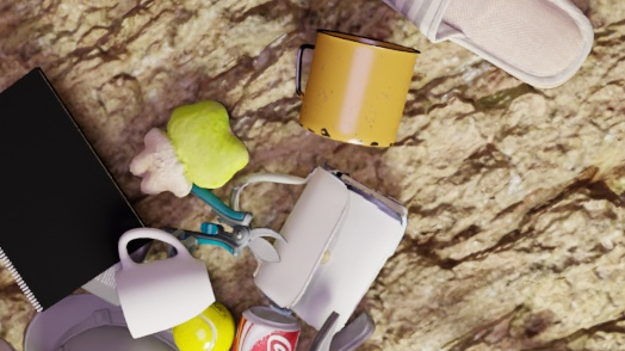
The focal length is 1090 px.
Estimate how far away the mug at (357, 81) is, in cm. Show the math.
Endpoints: (296, 73), (406, 101)
Physical span ≈ 11.0 cm
Span in pixels = sqrt((406 - 296)^2 + (101 - 73)^2) = 114 px
Depth = focal length * physical span / span in pixels = 1090 * 11.0 / 114 = 105.2 cm
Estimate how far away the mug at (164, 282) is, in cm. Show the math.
Endpoints: (145, 227), (145, 337)
Physical span ≈ 11.1 cm
Span in pixels = 337 - 227 = 110 px
Depth = focal length * physical span / span in pixels = 1090 * 11.1 / 110 = 110.0 cm
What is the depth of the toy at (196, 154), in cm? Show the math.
Endpoints: (129, 170), (229, 116)
Physical span ≈ 11.6 cm
Span in pixels = sqrt((229 - 129)^2 + (170 - 116)^2) = 114 px
Depth = focal length * physical span / span in pixels = 1090 * 11.6 / 114 = 110.9 cm
